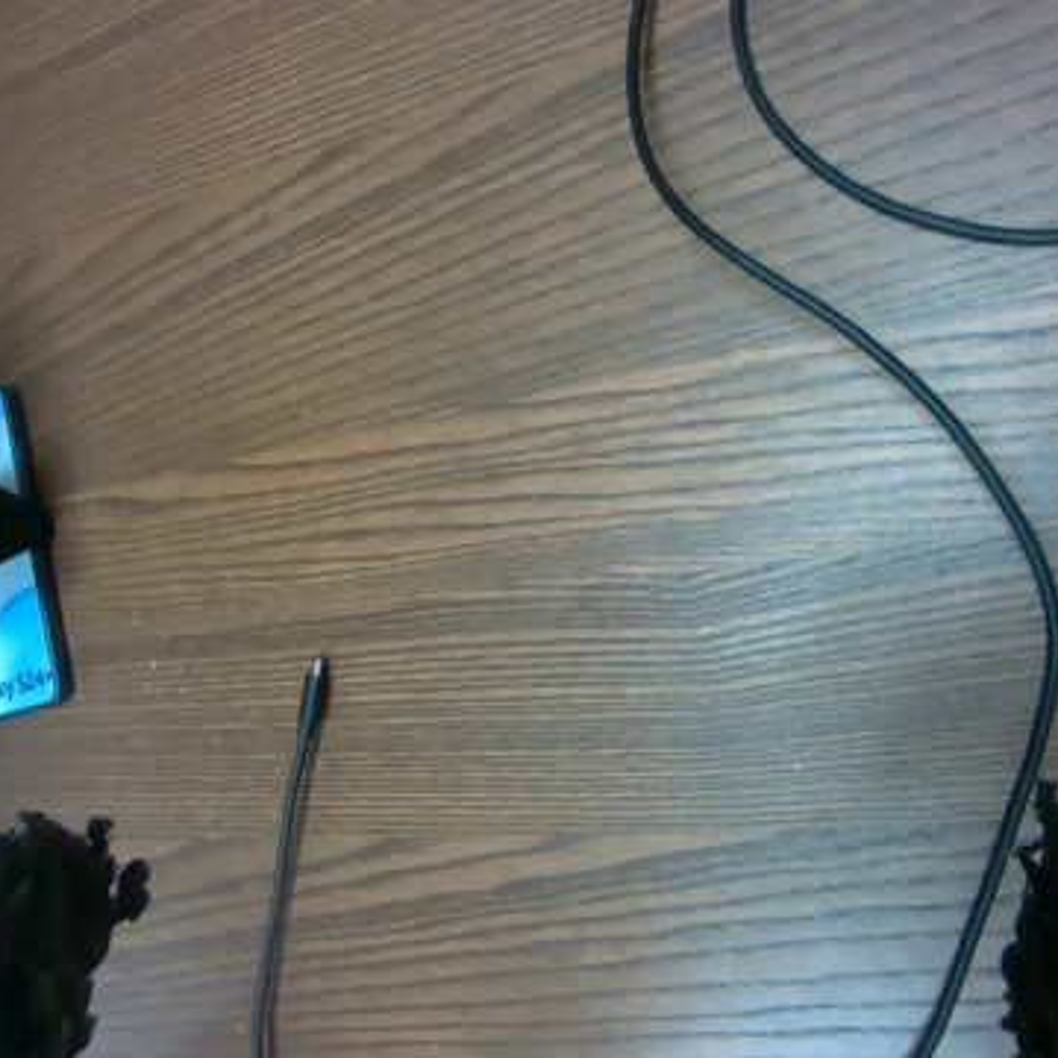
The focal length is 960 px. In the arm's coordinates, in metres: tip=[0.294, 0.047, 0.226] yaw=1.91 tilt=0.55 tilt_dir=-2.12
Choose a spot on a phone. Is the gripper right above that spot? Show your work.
Phone: pixel (1, 618)
Spot straight below the gripper: (836, 624)
Offset right in the image ≈ -0.385 m
Offset up in the image ≈ -0.014 m
Image right, in the arm's axes = (cos(yaw), sin(yaw)) = (cos(1.91), sin(1.91)) = (-0.333, 0.943)
Image up, in the arm's axes = (-sin(yaw), cos(yaw)) = (-0.943, -0.333)
Move = offset right * image right + offset up * image up = -0.385 * (-0.333, 0.943) + (-0.014) * (-0.943, -0.333) = (0.141, -0.358) m
New position = tip + move = (0.294, 0.047) + (0.141, -0.358) = (0.435, -0.311) m
Distance to move = sqrt(0.141^2 + (-0.358)^2) = 0.385 m
Lined up (within 0.02 m)? 0.385 >= 0.02, so no
